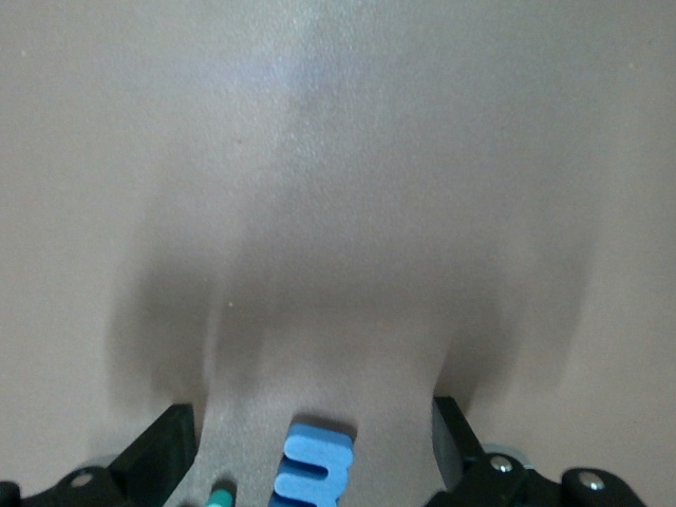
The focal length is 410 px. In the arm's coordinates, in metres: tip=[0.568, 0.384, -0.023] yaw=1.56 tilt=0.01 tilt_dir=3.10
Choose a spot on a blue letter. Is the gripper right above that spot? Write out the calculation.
Blue letter: pixel (315, 467)
Spot straight below the gripper: (313, 403)
Offset right in the picture ≈ 0.002 m
Offset up in the picture ≈ -0.013 m
Picture right, in the arm's axes = (cos(yaw), sin(yaw)) = (cos(1.56), sin(1.56)) = (0.011, 1.000)
Picture up, in the arm's axes = (-sin(yaw), cos(yaw)) = (-1.000, 0.011)
Move = offset right * picture right + offset up * picture up = 0.002 * (0.011, 1.000) + (-0.013) * (-1.000, 0.011) = (0.013, 0.002) m
Goal = tip + move = (0.568, 0.384) + (0.013, 0.002) = (0.581, 0.386) m
Distance to move = sqrt(0.013^2 + 0.002^2) = 0.013 m
Lined up (within 0.02 m)? 0.013 < 0.02, so yes
